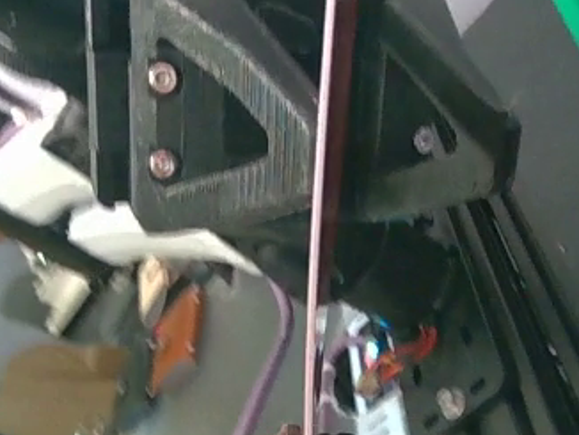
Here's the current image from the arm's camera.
I'm checking: point <416, 373> further than 77 cm from the camera? Return a boolean.
false
How far back from the lens is point <162, 13> in cm? Leave out the unit.
15.6
If you measured from the camera, would point <386, 260> or point <190, 125> be closer?
point <190, 125>
What depth would a depth sensor at the camera report for point <47, 407> in cm? Leave out the unit.
298.5
how far point <416, 373> from point <436, 331>
Use cm. Leave out the unit.
2.8
Estimate depth: point <0, 201>. Use cm. Leave out the unit.
50.3
how far away is point <436, 331> from the camera in this shot
Use cm. Leave out the unit.
40.7
How far off is point <0, 201> from point <47, 407> in cm? Leave out the unit.
275.0
